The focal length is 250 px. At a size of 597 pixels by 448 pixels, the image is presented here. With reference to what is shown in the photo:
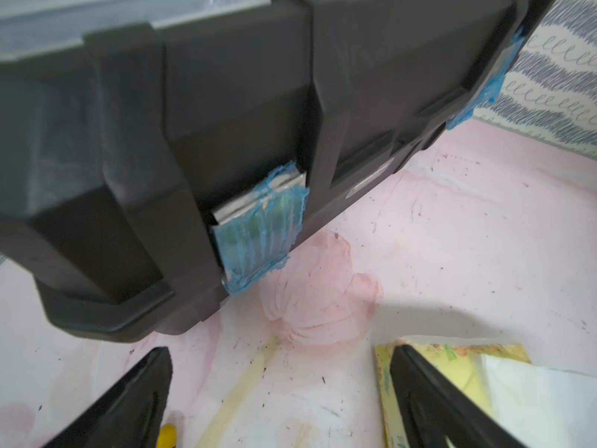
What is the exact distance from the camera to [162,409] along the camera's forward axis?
0.288 ft

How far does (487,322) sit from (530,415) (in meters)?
0.087

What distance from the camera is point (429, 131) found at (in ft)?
0.668

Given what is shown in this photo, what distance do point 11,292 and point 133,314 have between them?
0.188m

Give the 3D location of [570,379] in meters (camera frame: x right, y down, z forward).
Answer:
(0.180, 0.097, 0.183)

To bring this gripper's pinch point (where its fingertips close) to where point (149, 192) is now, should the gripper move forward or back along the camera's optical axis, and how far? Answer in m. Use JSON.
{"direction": "back", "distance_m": 0.036}

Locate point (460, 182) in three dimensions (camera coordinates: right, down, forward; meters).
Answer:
(0.203, -0.049, 0.330)

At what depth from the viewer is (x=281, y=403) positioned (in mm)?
183

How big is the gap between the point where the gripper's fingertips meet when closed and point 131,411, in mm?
49

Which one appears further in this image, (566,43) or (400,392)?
(566,43)

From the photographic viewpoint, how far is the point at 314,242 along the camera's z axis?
25.1 cm

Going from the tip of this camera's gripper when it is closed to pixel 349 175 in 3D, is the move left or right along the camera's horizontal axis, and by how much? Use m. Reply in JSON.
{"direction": "right", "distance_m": 0.036}

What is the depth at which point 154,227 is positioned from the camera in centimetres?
6.7

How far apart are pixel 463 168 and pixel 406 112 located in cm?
23.2

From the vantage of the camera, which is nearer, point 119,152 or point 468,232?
point 119,152

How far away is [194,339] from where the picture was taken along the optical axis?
191 millimetres

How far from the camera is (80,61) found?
0.056 metres

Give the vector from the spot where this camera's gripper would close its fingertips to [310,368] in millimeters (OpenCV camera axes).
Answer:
(15, 56, 101)

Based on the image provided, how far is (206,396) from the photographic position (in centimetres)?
17.6

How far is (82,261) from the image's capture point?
65 millimetres

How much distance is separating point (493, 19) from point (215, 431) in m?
0.309

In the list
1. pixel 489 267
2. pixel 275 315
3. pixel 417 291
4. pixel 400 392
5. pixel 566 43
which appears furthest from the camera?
pixel 566 43

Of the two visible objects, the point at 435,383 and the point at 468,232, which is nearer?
the point at 435,383

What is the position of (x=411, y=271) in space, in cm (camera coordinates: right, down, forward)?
(10.9, 4.3, 25.5)

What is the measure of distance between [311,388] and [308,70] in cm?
19.5

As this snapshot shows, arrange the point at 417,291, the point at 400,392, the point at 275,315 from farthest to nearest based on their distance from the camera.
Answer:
1. the point at 417,291
2. the point at 275,315
3. the point at 400,392

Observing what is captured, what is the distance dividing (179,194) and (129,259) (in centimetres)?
3.0
